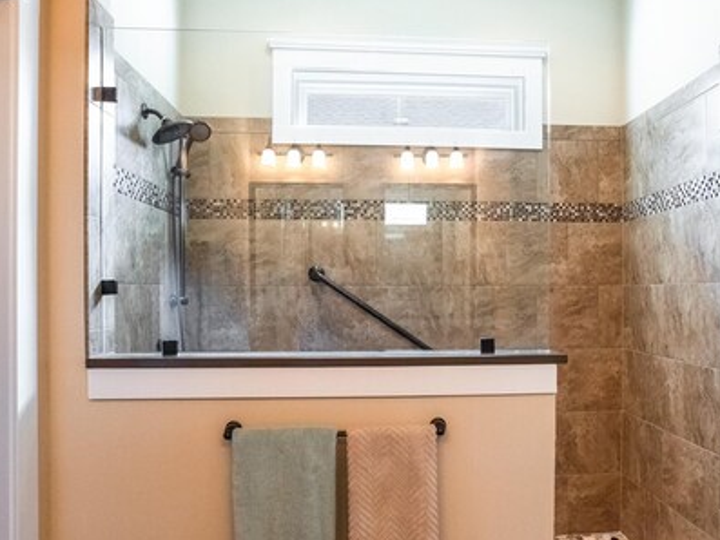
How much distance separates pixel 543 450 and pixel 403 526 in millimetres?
478

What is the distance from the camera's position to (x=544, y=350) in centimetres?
214

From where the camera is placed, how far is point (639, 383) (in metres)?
3.16

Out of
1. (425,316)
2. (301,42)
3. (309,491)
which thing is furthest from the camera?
(301,42)

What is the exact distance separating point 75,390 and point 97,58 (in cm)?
101

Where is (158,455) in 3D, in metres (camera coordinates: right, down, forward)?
(-0.59, 0.55, 2.04)

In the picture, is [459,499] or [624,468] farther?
[624,468]

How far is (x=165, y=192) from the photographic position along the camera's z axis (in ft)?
7.99

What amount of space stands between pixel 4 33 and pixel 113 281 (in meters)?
0.77

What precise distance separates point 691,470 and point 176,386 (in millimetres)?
2029

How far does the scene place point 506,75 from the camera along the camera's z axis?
2.39 meters

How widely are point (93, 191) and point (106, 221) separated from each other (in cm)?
12

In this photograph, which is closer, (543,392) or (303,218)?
(543,392)

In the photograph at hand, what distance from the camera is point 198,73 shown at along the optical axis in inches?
97.7

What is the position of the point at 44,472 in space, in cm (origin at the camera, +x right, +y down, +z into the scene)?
(-91, 59, 203)

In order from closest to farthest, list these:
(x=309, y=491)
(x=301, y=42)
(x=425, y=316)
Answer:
1. (x=309, y=491)
2. (x=425, y=316)
3. (x=301, y=42)

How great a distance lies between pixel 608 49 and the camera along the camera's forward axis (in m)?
3.40

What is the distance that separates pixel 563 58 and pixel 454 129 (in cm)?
138

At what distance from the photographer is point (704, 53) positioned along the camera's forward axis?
253 cm

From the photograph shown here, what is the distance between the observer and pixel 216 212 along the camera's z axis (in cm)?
242

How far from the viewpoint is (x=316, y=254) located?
7.73ft

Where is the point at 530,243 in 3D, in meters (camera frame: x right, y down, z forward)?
(0.60, -0.09, 2.30)

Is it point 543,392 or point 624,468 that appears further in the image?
point 624,468
